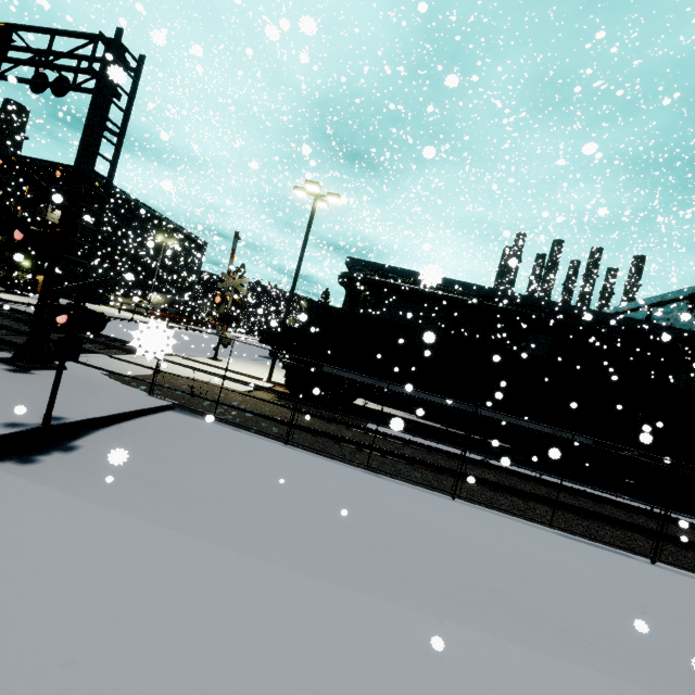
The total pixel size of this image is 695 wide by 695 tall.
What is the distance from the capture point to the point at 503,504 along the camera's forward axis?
818 cm

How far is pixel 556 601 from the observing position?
5199 millimetres

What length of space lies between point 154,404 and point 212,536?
5002mm

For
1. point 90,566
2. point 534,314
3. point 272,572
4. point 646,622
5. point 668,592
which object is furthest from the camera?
point 534,314

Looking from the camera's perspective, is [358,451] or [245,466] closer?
[245,466]

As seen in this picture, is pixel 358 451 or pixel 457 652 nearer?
pixel 457 652

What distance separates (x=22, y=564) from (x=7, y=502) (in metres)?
1.12

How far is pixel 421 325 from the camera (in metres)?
31.0

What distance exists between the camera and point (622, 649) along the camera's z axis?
4.69 metres

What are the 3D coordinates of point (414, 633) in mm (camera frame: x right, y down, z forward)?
(660, 2826, 3432)

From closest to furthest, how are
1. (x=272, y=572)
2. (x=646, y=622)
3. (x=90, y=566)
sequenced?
(x=90, y=566)
(x=272, y=572)
(x=646, y=622)

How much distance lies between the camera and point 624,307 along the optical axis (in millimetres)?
39844

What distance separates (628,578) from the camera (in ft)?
20.6

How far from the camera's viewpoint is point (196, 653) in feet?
8.71

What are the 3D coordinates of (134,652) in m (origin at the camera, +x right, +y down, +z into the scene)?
(-1.57, 2.24, 2.55)

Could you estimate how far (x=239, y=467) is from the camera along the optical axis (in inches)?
267

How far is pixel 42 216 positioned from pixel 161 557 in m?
52.8

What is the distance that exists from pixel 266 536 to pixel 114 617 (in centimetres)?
247

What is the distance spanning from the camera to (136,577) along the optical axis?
3.22 metres

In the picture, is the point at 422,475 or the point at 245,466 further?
the point at 422,475

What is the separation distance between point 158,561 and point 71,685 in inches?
49.4

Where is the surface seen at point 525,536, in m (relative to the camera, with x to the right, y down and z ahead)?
(3.51, 3.75, 6.88)

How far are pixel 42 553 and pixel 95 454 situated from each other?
3.42 metres
